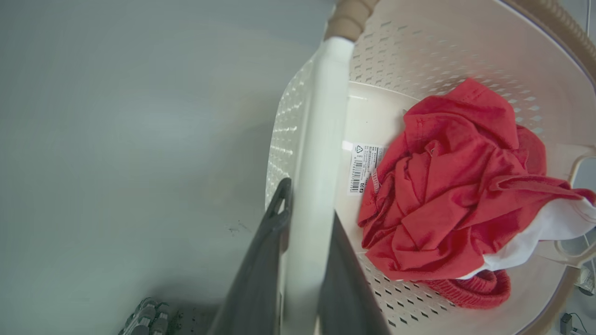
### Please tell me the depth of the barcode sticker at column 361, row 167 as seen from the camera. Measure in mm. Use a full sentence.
The barcode sticker at column 361, row 167 is at a depth of 260 mm.

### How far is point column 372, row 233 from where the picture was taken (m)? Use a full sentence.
Point column 372, row 233 appears at a camera distance of 0.261 m.

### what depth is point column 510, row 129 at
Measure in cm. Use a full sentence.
In camera coordinates, point column 510, row 129 has a depth of 20.7 cm.

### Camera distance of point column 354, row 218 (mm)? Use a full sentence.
Point column 354, row 218 appears at a camera distance of 266 mm.

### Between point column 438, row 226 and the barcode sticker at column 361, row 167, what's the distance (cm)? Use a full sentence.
The barcode sticker at column 361, row 167 lies at a distance from point column 438, row 226 of about 9.6 cm.

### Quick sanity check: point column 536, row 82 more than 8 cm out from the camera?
yes

